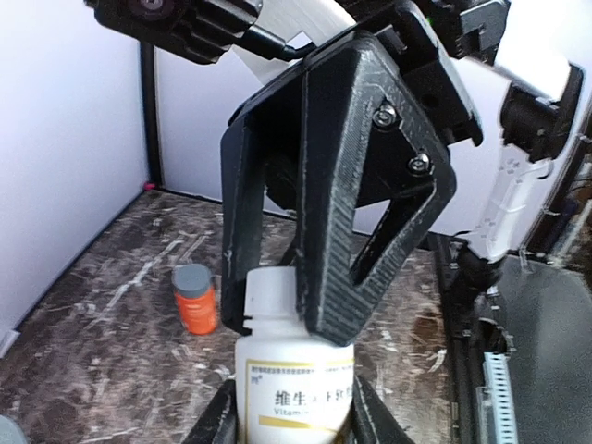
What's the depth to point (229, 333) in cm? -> about 47.1 centimetres
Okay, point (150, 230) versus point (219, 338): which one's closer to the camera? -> point (219, 338)
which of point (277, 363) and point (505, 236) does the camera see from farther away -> point (505, 236)
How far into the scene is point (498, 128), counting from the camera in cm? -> about 55.5 centimetres
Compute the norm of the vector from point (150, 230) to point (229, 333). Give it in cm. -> about 30.2 centimetres
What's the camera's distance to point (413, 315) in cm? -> about 54.0 centimetres
